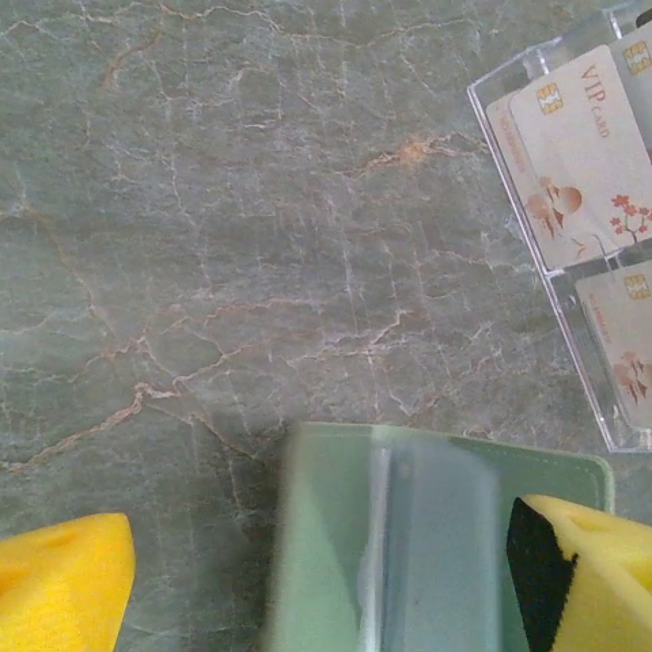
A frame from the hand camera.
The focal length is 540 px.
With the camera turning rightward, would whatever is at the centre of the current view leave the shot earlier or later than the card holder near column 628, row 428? Earlier
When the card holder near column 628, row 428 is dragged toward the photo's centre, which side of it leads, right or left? Left
